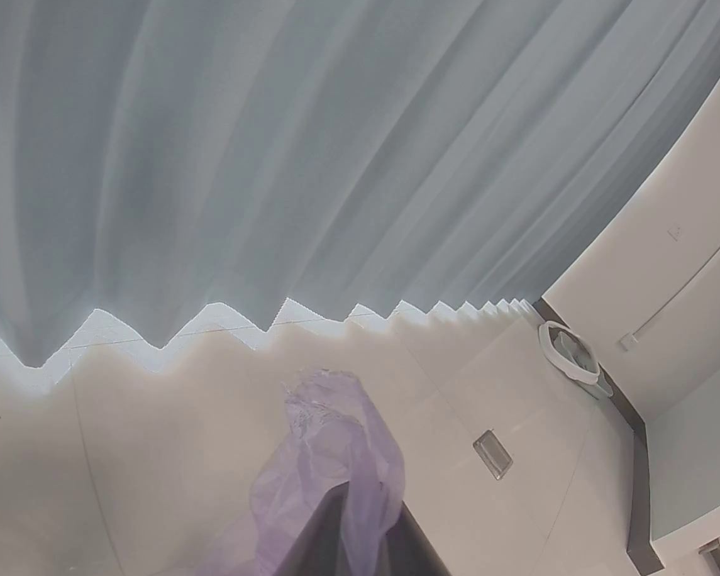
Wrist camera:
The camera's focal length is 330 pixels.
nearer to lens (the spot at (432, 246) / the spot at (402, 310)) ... The spot at (432, 246).
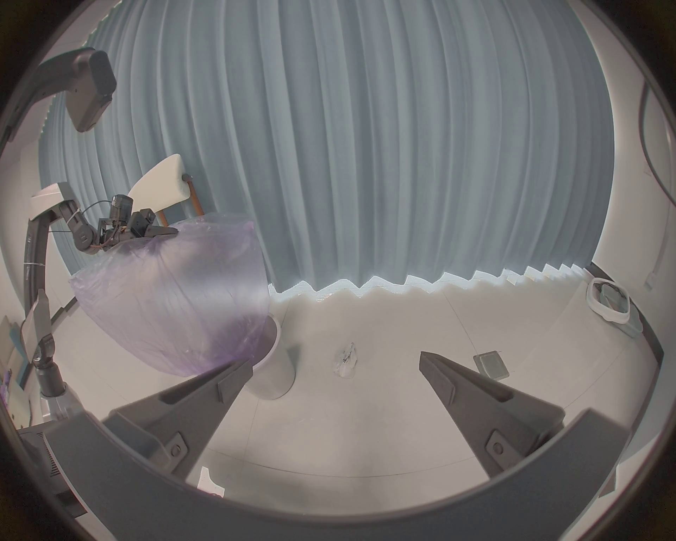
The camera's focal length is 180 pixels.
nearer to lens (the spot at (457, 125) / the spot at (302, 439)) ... The spot at (302, 439).
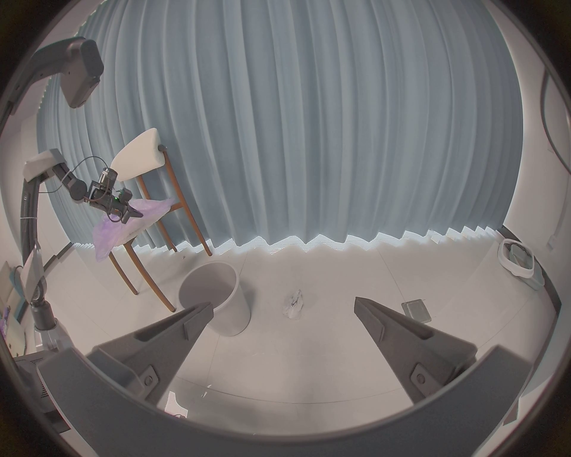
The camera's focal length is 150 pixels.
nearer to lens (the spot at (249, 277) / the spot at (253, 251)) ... The spot at (249, 277).
